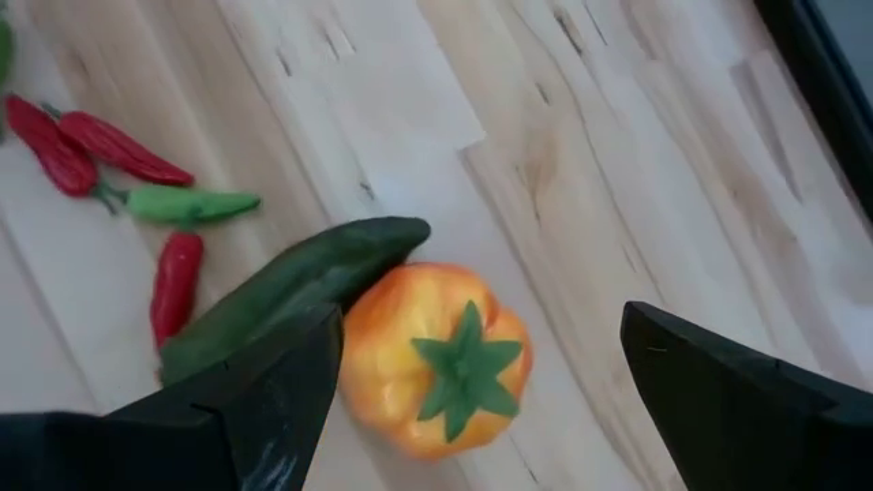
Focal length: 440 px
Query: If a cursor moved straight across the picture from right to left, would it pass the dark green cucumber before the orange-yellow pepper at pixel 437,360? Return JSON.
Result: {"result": "no"}
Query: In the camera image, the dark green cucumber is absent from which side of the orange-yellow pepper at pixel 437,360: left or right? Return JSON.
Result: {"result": "right"}
